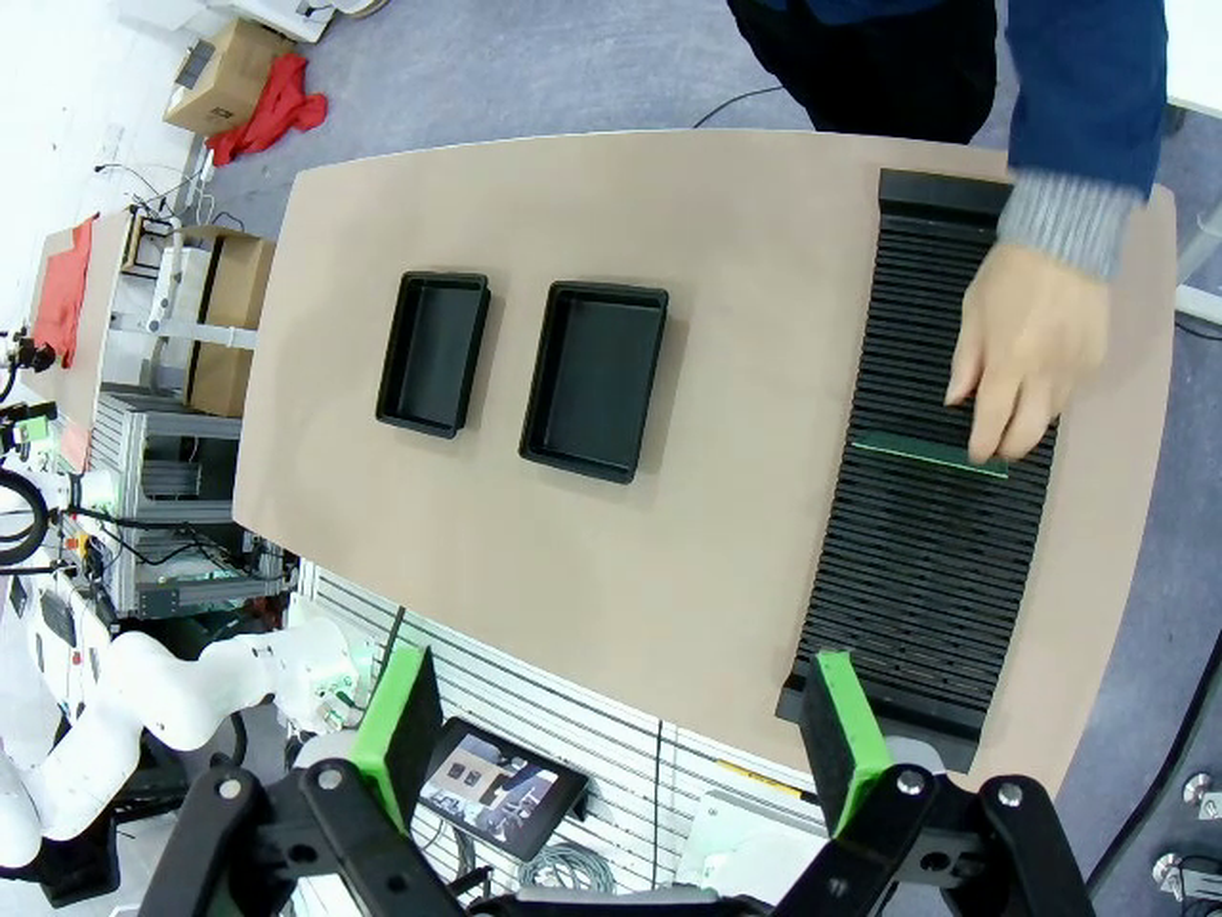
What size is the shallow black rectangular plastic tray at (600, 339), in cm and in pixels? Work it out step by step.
Real size ~ 19.1 cm
Opposite edges: (575, 472), (610, 285)
Size in the image = sqrt((610 - 575)**2 + (472 - 285)**2) = 190 px
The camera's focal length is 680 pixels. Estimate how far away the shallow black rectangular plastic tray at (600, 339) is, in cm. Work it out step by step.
Depth = focal length * real size / size in the image = 680 * 19.1 / 190 = 68.4 cm
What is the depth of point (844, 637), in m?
0.550
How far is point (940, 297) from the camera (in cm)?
51.3
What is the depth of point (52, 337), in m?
1.701
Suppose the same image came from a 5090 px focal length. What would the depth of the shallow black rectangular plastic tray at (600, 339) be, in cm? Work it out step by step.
Depth = focal length * real size / size in the image = 5090 * 19.1 / 190 = 511.7 cm
